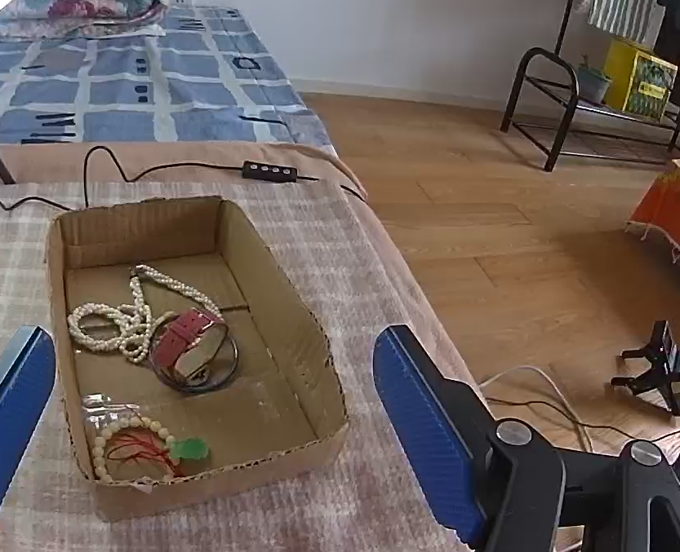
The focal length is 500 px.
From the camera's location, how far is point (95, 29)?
0.97m

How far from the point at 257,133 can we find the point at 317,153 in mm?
111

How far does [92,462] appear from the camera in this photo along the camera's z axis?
281 millimetres

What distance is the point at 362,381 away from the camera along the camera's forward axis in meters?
0.40

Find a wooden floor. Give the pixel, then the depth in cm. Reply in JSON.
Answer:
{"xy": [511, 228], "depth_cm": 132.3}

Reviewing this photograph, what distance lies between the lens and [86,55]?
0.89 meters

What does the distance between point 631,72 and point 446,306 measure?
1426 mm

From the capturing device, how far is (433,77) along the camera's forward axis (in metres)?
1.89

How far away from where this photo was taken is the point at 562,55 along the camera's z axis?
6.034 feet

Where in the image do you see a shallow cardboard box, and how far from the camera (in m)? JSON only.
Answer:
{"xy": [291, 310], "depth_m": 0.380}

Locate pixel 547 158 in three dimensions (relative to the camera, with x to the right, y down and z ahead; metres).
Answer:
(0.816, -0.409, 1.786)

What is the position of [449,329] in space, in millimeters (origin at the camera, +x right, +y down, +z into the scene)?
(217, 108, 971)

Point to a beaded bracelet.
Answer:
[135, 444]

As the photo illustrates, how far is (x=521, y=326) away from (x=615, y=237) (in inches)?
26.62

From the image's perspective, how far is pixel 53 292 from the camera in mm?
323

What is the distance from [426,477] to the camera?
9.4cm

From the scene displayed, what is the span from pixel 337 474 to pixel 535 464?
11.10 inches

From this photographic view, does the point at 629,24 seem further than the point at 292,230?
Yes

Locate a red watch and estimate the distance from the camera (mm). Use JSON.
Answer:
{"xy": [186, 338], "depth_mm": 323}

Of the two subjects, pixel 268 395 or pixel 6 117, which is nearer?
pixel 268 395

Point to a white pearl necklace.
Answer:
(115, 322)

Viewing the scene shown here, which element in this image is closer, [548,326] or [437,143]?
[548,326]
